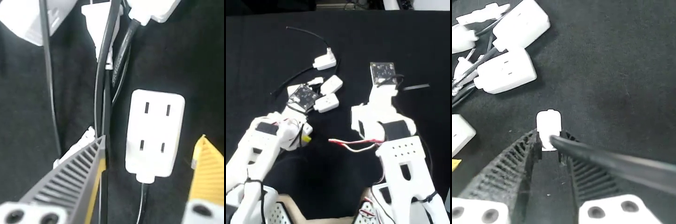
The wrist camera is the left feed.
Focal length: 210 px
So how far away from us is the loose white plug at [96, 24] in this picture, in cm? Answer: 13 centimeters
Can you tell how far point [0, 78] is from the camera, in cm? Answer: 16 centimeters
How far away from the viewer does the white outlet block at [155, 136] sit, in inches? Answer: 5 inches
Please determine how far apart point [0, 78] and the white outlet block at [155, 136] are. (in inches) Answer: 5 inches
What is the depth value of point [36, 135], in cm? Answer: 15 centimeters
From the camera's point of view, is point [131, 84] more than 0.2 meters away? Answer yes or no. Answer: no
